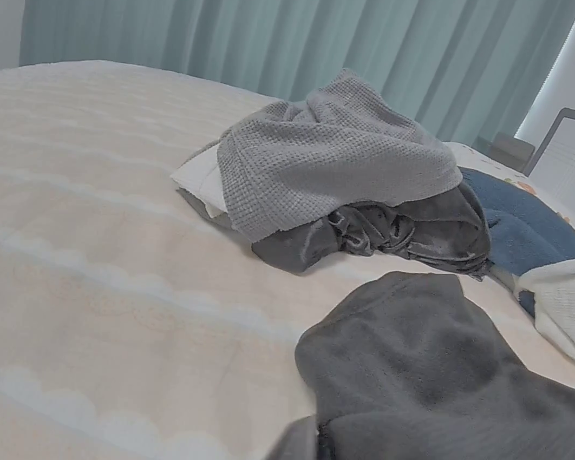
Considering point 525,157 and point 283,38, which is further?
point 283,38

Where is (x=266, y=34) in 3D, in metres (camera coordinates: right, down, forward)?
(-0.122, -0.952, 1.258)

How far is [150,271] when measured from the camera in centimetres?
16.1

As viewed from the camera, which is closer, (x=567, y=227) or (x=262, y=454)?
(x=262, y=454)

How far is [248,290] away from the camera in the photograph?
0.555 feet

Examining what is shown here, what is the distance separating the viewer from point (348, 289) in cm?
19.5

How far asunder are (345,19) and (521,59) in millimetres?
857

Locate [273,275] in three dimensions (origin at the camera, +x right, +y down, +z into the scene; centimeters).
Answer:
(-1.0, 3.0, 18.7)

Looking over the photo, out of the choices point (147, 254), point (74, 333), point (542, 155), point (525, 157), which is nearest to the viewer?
point (74, 333)

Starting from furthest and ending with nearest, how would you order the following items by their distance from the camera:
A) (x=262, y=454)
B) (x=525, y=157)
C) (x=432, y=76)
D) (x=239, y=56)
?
(x=239, y=56)
(x=432, y=76)
(x=525, y=157)
(x=262, y=454)

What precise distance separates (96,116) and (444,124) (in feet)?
4.691

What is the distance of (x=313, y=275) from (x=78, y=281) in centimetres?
14.9

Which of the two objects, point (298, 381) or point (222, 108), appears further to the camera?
point (222, 108)

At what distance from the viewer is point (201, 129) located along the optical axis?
0.427 metres

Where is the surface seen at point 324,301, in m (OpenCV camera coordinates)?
(0.024, 0.047, 0.178)

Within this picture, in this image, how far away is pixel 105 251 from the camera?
0.537 feet

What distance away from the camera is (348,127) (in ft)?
0.675

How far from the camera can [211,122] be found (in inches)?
19.08

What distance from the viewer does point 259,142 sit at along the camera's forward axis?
0.184 metres

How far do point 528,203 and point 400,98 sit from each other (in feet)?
3.875

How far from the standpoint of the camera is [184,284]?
159 mm

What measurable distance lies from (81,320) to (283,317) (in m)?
0.109

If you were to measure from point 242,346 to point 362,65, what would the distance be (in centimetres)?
141.0
